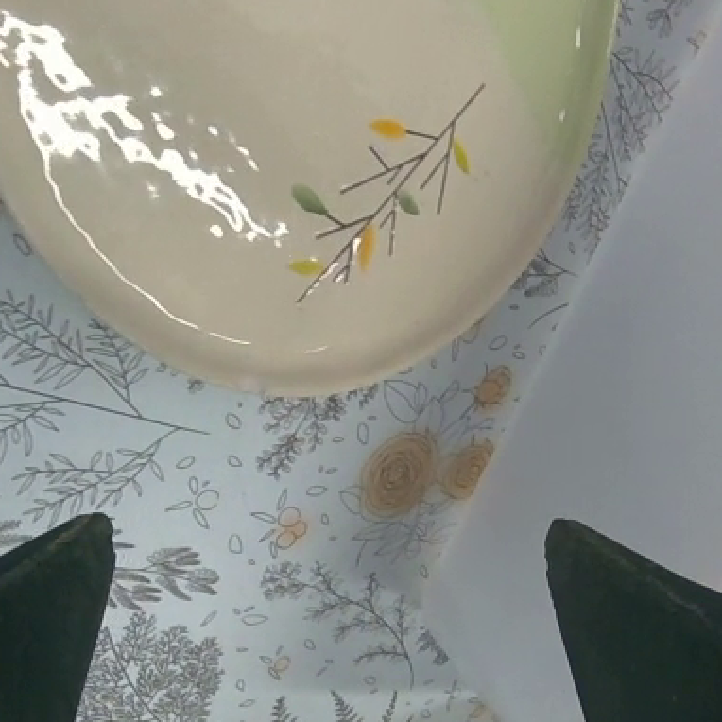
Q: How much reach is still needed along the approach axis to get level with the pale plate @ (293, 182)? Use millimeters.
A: About 121 millimeters.
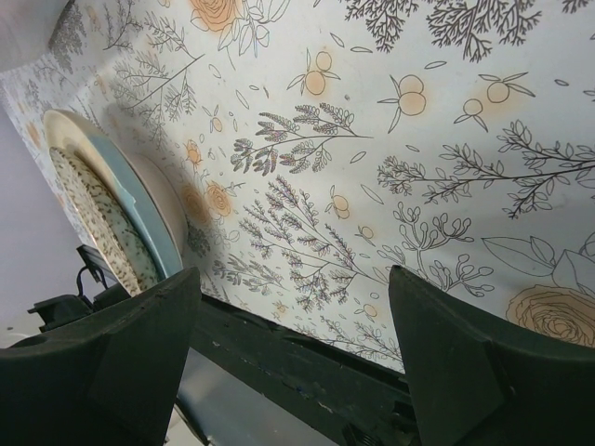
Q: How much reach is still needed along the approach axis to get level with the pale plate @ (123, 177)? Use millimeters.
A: About 106 millimeters.
